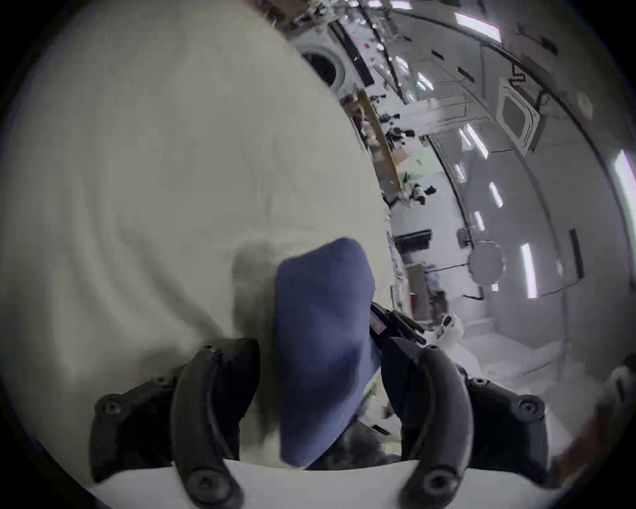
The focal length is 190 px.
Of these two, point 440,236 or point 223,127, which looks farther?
point 440,236

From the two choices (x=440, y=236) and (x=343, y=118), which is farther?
(x=440, y=236)

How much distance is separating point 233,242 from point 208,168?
0.055 meters

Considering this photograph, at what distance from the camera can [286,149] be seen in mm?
201

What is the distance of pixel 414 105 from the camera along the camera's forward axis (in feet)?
15.257

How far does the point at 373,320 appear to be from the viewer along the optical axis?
0.786 ft

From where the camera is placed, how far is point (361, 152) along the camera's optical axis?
2.553 ft

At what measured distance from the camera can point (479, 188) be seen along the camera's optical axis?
14.820ft

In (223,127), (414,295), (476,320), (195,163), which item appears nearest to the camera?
(195,163)

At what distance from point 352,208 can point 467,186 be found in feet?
22.618

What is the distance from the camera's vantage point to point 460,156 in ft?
16.497

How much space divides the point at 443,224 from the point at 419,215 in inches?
37.61

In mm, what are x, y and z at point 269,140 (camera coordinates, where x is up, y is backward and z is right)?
(123, -174, -52)

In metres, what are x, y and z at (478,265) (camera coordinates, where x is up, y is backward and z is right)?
(-0.189, -2.596, 2.868)

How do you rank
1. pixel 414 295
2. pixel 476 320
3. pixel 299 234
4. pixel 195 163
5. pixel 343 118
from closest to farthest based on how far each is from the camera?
pixel 195 163, pixel 299 234, pixel 343 118, pixel 414 295, pixel 476 320

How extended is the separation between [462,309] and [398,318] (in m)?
5.742

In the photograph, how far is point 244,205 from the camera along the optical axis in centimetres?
13.2

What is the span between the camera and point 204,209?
0.334 feet

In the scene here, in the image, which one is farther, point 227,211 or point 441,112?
point 441,112

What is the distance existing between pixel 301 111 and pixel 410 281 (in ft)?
12.132

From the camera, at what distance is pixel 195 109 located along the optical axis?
0.312 feet

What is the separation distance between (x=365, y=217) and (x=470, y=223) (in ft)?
20.085

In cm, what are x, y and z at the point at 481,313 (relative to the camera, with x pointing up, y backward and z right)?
(-163.5, -383.6, 456.7)
